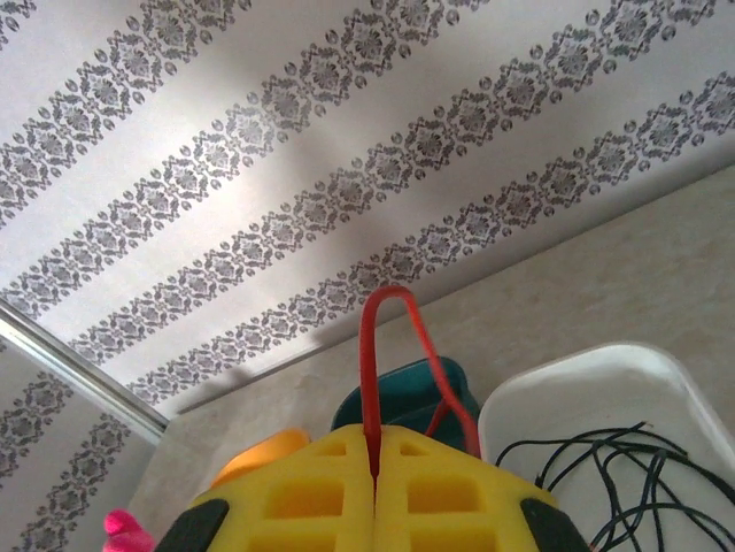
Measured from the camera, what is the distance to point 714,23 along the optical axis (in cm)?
45.6

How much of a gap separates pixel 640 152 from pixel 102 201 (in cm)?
71.4

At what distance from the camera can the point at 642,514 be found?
30.9 cm

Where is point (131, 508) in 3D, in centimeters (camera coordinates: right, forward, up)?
(-39.6, 75.0, -38.2)

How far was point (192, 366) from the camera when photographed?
0.83m

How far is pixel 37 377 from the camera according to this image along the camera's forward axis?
0.78 meters

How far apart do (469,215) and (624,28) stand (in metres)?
0.26

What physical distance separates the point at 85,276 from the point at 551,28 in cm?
74.2

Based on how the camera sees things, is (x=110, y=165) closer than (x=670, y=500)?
No

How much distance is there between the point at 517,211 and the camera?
59.7 cm

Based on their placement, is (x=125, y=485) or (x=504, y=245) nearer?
(x=504, y=245)

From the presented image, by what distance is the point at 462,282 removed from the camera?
0.67m

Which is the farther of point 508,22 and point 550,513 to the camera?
point 508,22

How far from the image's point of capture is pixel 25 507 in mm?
693

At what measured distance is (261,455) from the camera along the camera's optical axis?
55.7 cm

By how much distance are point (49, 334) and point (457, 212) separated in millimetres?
745

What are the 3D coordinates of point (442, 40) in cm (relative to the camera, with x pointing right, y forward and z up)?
(8.1, 48.7, 26.1)

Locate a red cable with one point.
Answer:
(370,345)
